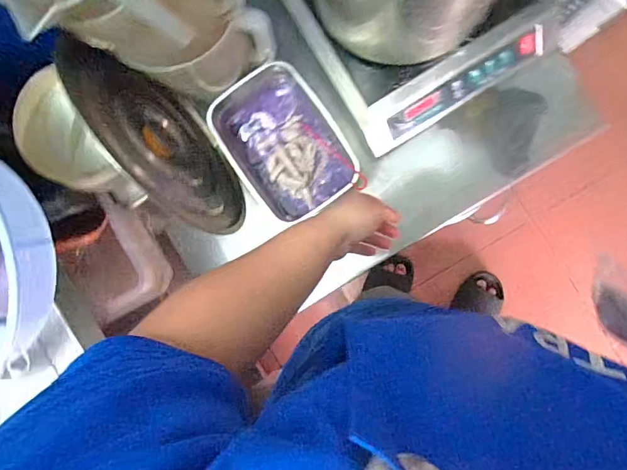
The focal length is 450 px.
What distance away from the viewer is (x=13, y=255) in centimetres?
41.1

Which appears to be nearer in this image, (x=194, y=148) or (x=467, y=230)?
(x=194, y=148)

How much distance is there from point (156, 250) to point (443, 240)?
2.585 ft

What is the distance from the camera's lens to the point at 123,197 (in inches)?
29.02

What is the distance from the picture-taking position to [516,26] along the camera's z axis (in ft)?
2.330

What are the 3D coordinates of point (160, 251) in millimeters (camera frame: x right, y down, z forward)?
(-302, 32, 880)

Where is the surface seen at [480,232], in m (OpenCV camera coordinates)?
(0.460, -0.006, 1.238)

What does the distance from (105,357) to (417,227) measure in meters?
0.701

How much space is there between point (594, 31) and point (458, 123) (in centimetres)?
41.7

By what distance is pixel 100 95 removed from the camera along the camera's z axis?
1.899 feet

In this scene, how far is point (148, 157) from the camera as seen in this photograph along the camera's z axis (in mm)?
627

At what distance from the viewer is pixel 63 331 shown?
52.2cm

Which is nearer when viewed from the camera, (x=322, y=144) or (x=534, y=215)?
(x=322, y=144)

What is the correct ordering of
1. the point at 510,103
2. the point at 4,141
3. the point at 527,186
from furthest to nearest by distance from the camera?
the point at 527,186
the point at 510,103
the point at 4,141

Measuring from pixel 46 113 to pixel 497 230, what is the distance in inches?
42.12

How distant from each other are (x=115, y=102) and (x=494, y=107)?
2.038 feet

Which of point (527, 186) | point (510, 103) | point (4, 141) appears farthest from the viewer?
point (527, 186)

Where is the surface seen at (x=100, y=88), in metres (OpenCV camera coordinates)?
(-0.279, -0.192, 0.584)

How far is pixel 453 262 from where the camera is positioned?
127.1 centimetres

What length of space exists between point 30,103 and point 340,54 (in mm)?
502

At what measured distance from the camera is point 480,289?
1244mm

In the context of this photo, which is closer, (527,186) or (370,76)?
(370,76)

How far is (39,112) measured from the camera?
0.712 metres
